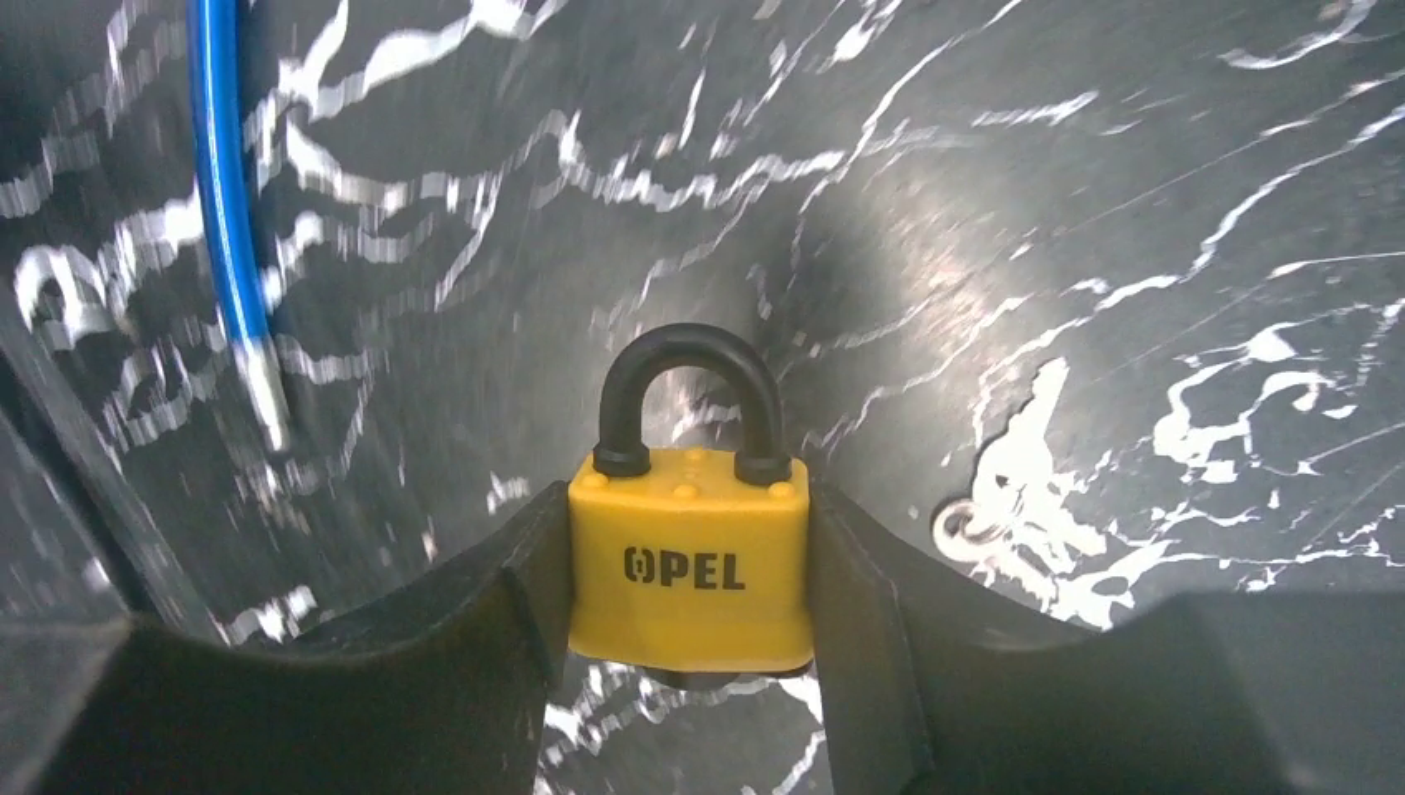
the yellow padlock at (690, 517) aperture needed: 4.2 centimetres
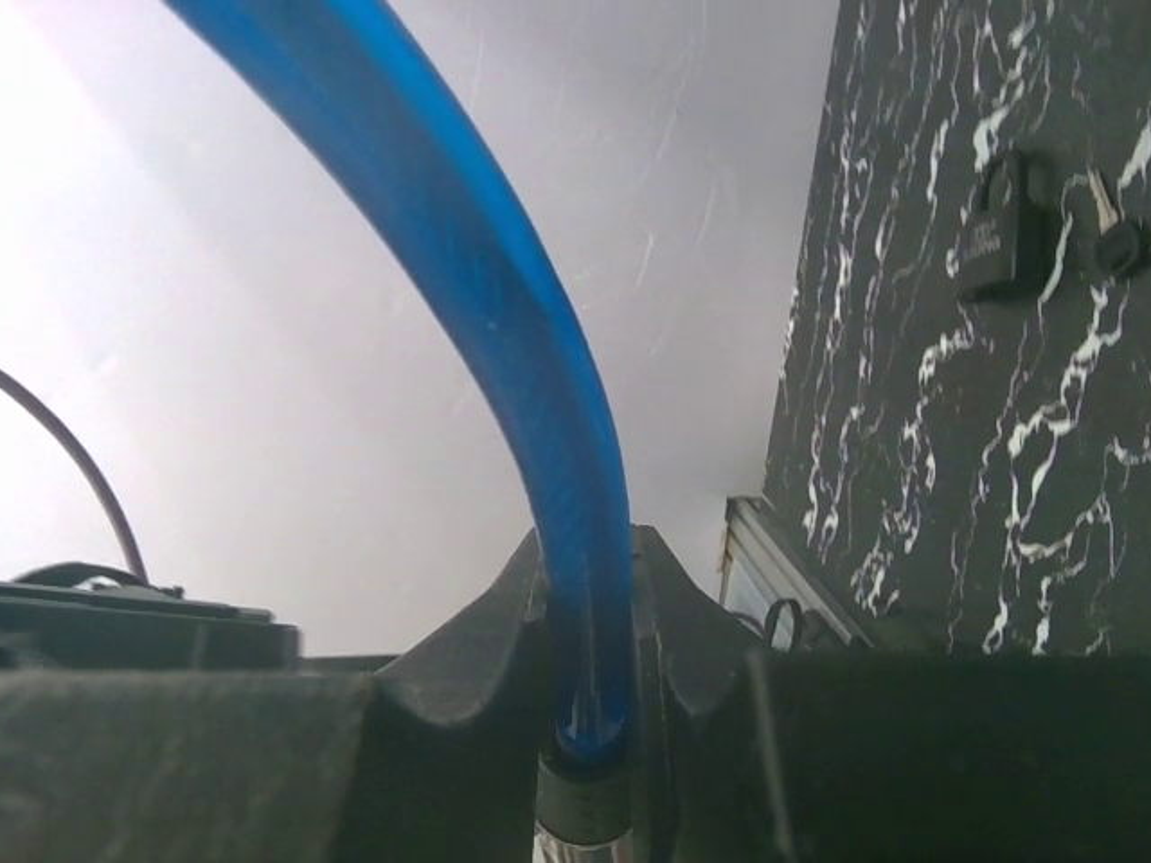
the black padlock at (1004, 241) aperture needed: 4.5 centimetres
